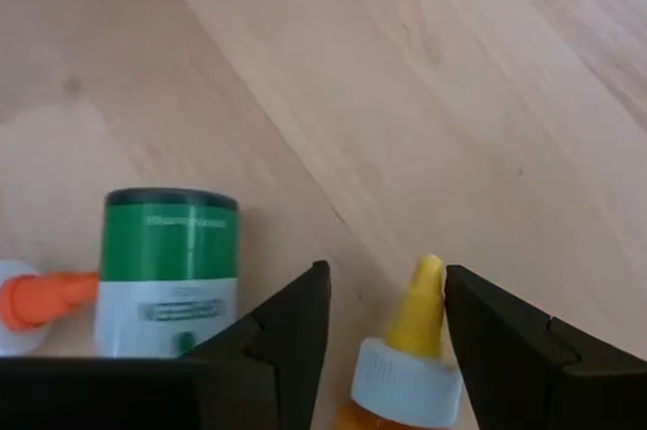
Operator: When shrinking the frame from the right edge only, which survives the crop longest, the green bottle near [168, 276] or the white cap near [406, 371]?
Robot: the green bottle
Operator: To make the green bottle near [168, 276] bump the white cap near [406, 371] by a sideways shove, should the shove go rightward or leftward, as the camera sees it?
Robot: rightward
